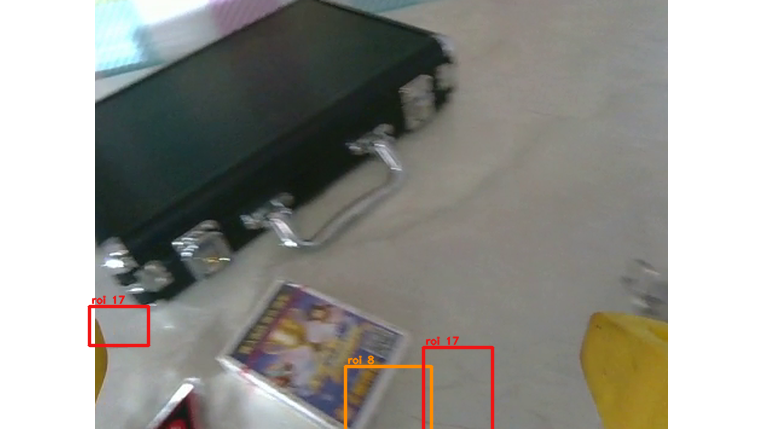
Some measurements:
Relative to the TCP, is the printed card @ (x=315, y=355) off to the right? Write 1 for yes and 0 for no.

0

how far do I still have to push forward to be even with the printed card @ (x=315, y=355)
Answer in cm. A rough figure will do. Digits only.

11

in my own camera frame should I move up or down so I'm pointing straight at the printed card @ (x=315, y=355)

down

